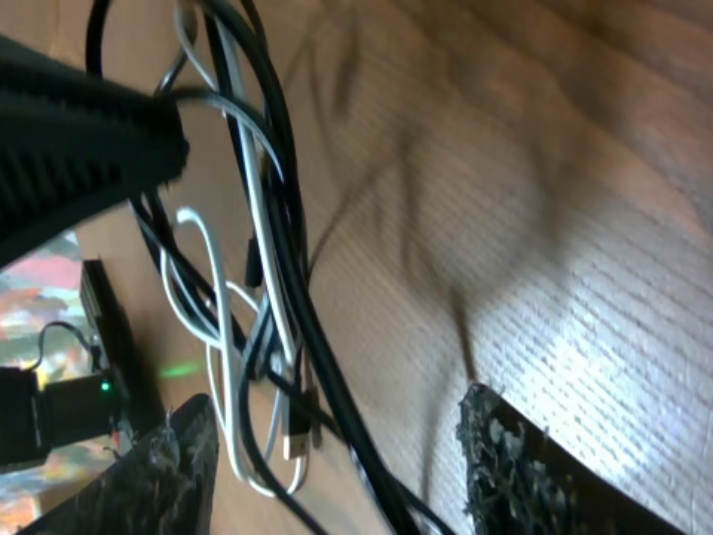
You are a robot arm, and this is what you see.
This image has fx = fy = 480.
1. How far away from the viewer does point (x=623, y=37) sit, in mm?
132 mm
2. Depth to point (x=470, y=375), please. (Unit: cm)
17.7 cm
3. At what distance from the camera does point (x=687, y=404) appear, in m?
0.127 m
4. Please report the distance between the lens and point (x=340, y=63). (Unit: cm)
21.8 cm
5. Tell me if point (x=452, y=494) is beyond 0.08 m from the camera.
Yep
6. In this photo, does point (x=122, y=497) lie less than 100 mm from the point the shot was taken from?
Yep
